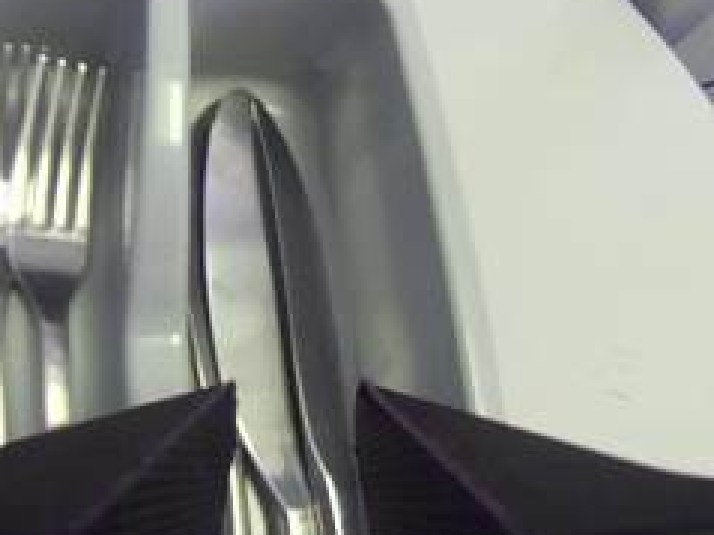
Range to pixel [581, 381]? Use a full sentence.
Judging by eye, pixel [581, 381] is 22.6 cm from the camera.
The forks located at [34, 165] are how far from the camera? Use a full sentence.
The depth at the forks located at [34, 165] is 16.2 cm.
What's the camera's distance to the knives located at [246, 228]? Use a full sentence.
From where the picture was taken, the knives located at [246, 228] are about 18.9 cm away.
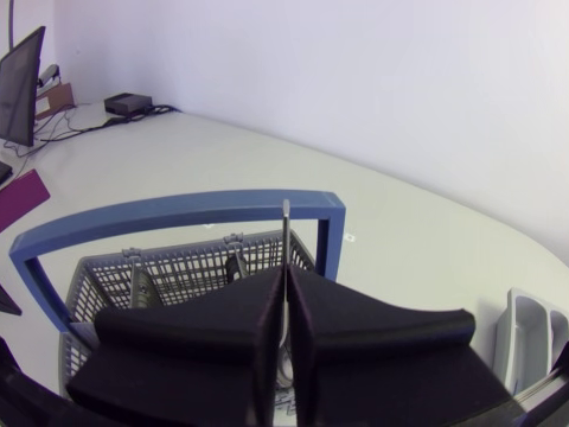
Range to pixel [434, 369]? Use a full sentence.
Judging by eye, pixel [434, 369] is 3.4 cm from the camera.
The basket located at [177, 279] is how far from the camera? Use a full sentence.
The depth at the basket located at [177, 279] is 25.4 cm.
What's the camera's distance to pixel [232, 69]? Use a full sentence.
From where the picture was taken, pixel [232, 69] is about 70.4 cm away.
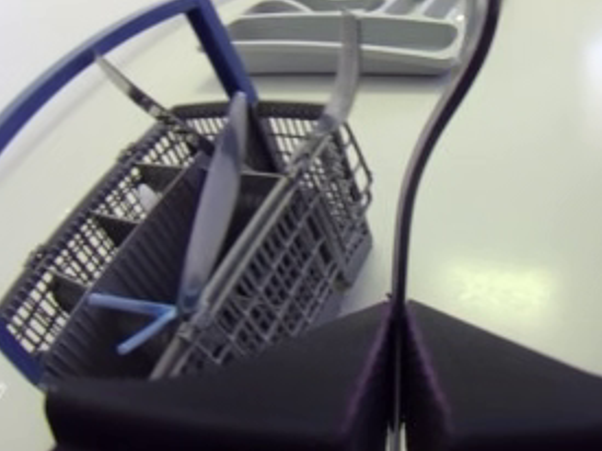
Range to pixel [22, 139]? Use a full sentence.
Judging by eye, pixel [22, 139] is 74.4 cm from the camera.
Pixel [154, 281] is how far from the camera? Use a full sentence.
The depth at pixel [154, 281] is 28.3 cm.
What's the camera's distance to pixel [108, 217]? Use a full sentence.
From where the picture was taken, pixel [108, 217] is about 30.5 cm away.
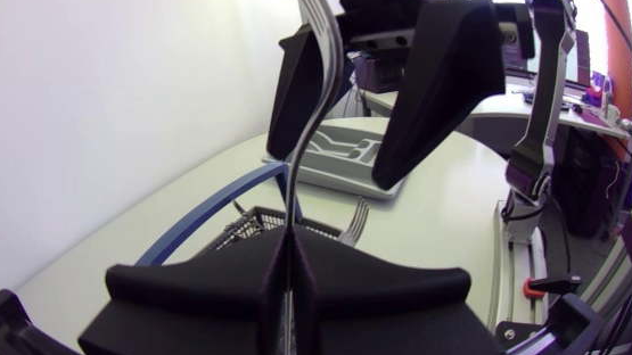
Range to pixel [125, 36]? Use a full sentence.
Judging by eye, pixel [125, 36] is 51.8 cm from the camera.
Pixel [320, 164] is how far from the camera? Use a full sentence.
The depth at pixel [320, 164] is 68.1 cm.
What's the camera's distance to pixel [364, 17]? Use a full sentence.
From where the picture was taken, pixel [364, 17] is about 12.4 cm away.
